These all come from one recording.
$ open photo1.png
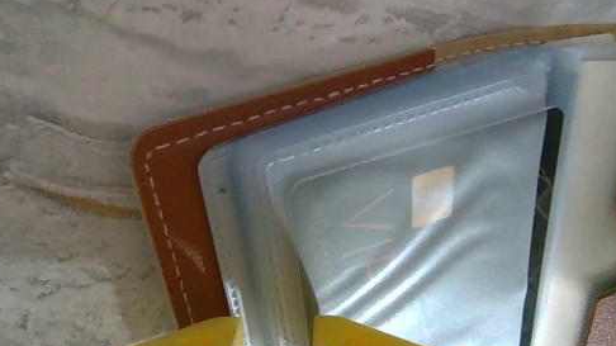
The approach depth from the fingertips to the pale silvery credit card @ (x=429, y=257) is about 1 cm.
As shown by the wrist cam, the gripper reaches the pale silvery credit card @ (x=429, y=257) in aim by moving up.
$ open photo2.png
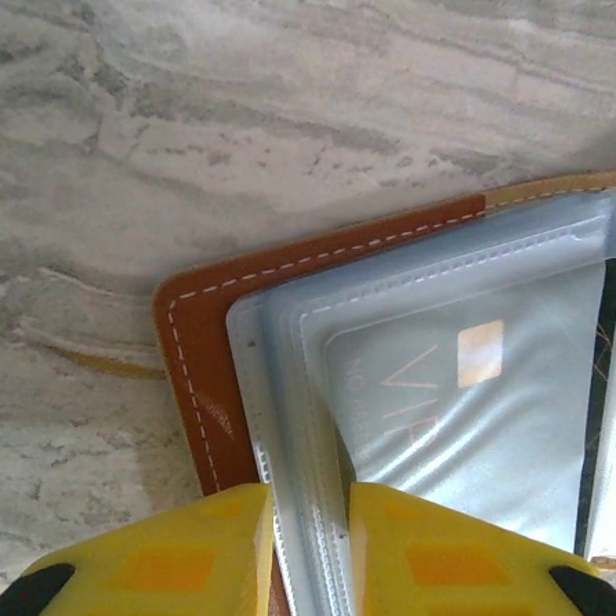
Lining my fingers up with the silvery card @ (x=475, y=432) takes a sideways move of 3 cm right.
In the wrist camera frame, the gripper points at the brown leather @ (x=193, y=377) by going up.
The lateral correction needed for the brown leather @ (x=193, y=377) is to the left.
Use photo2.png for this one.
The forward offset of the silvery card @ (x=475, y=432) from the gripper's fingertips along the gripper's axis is 1 cm.
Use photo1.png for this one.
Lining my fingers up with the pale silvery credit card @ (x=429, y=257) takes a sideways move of 3 cm right.
